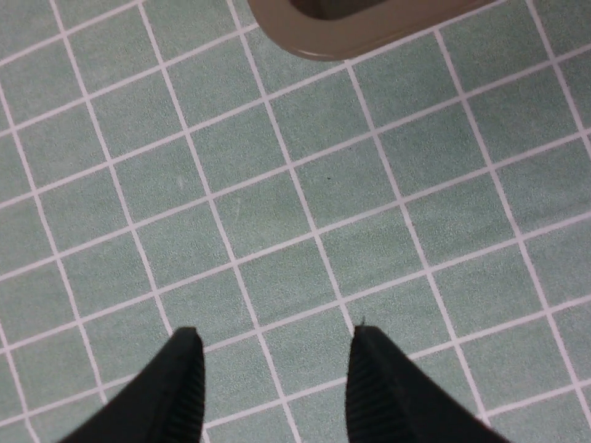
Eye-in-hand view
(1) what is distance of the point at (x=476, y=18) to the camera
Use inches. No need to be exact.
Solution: 12 in from the camera.
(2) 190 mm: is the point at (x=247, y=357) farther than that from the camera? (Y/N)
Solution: Y
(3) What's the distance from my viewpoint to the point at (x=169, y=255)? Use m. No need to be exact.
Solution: The depth is 0.31 m.
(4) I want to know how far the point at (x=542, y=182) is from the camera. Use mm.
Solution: That's 294 mm.
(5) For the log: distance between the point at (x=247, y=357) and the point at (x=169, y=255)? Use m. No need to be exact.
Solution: I'd say 0.07 m.
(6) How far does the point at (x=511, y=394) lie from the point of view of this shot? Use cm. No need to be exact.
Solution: 29 cm.
